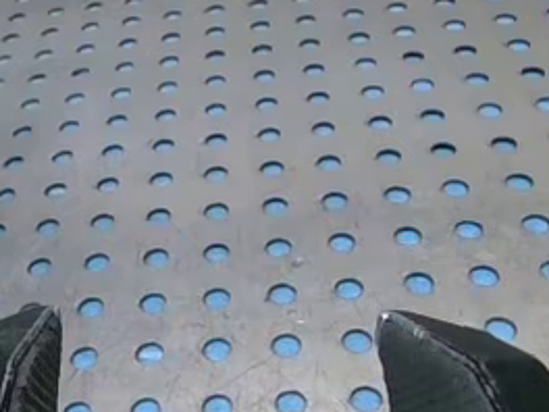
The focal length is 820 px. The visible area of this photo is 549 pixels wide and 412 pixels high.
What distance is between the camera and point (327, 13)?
0.900ft

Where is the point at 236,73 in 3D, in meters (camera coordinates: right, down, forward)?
(-0.012, -0.040, 0.253)

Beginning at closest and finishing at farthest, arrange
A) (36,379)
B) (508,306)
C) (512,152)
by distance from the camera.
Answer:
1. (36,379)
2. (508,306)
3. (512,152)

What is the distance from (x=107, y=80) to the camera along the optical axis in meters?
0.256

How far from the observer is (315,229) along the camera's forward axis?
20.0 cm

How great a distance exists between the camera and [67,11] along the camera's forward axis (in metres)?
0.293

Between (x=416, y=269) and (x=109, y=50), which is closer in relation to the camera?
(x=416, y=269)

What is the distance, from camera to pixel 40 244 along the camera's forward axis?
0.661ft

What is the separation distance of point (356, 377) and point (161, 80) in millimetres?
123

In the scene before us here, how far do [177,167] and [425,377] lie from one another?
13.7cm

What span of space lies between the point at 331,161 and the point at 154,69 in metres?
0.071

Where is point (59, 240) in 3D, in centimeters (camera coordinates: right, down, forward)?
(-5.4, 0.9, 20.2)

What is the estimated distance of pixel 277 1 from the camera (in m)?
0.284

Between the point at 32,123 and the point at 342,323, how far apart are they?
0.118 meters

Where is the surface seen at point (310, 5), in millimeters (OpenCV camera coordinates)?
(11, -65, 280)

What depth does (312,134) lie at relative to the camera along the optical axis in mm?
227

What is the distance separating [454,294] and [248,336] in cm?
4.5

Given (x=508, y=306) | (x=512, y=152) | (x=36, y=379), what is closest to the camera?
(x=36, y=379)

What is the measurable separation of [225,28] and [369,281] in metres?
0.121

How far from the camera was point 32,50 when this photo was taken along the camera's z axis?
0.274 m

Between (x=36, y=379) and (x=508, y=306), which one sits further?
(x=508, y=306)

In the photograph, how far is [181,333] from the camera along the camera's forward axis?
0.582ft

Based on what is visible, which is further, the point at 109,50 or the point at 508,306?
the point at 109,50
